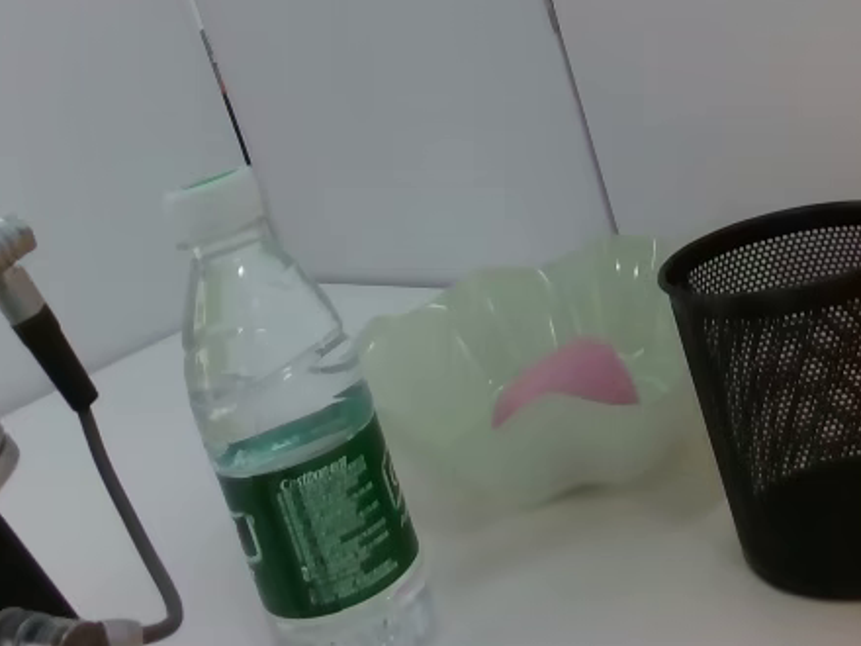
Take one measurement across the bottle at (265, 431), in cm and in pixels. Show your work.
Physical size ≈ 5.7 cm
Endpoints: (208, 451), (370, 397)
Size in the image = √((370 − 208)² + (451 − 397)²) = 171 px
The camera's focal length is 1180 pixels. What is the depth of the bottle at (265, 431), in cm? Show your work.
Depth = focal length × physical size ÷ size in the image = 1180 × 5.7 ÷ 171 = 39.3 cm
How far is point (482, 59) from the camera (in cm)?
73.6
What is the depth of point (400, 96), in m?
0.814
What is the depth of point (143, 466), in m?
0.685
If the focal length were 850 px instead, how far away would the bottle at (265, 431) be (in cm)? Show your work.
Depth = focal length × physical size ÷ size in the image = 850 × 5.7 ÷ 171 = 28.3 cm
